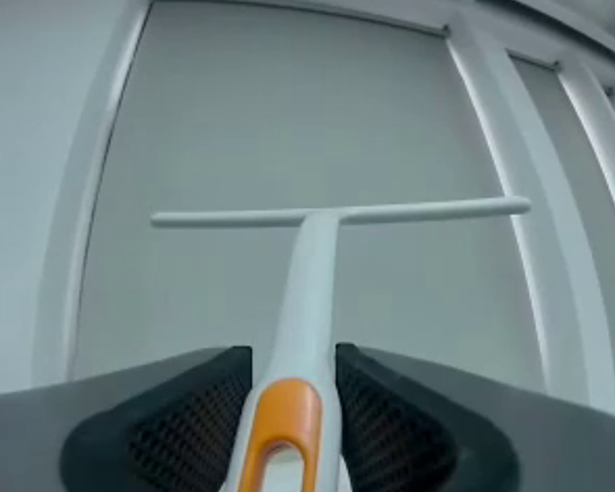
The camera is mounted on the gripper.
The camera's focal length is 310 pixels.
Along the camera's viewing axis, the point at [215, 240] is 33.4 inches out.
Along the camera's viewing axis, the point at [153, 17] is 39.5 inches out.
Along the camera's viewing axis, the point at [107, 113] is 33.4 inches out.
